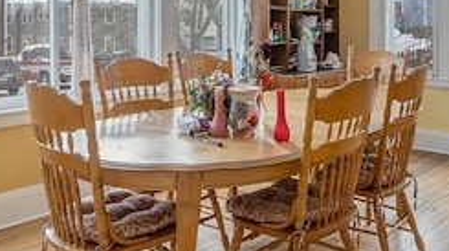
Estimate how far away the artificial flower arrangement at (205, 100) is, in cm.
247.9
